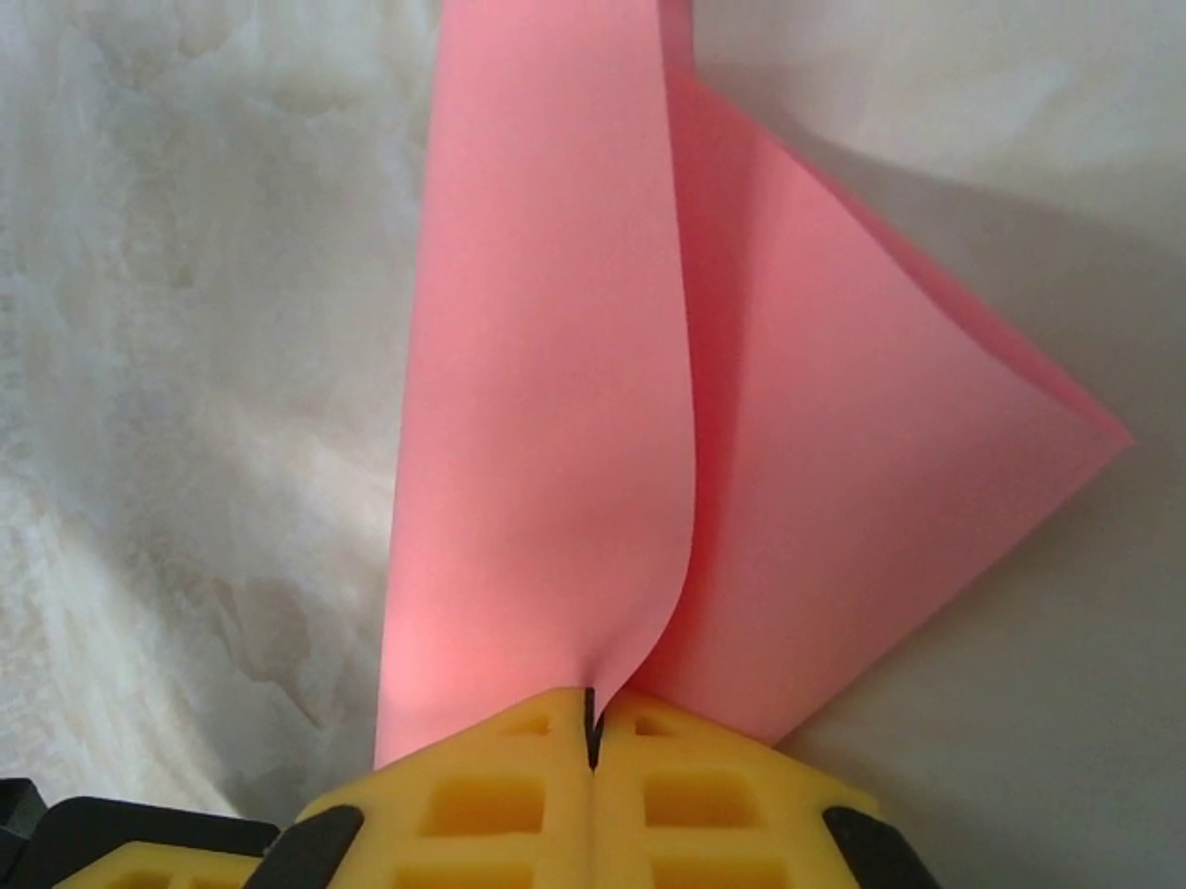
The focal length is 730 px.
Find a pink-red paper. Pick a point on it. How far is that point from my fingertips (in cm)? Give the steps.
Where the fingertips would meet: pixel (598, 727), depth ~ 9.3 cm
Pink-red paper: pixel (718, 436), depth ~ 7.4 cm
Forward = object depth - fingertip depth = 7.4 - 9.3 = -1.9 cm
Right of the fingertips ~ 1.2 cm
Down from the fingertips ~ -3.7 cm
Total distance = sqrt(forward**2 + right**2 + down**2) = sqrt((-1.9)**2 + 1.2**2 + (-3.7)**2) = 4.3 cm
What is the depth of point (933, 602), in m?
0.067
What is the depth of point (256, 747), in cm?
16.4
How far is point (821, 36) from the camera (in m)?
0.067
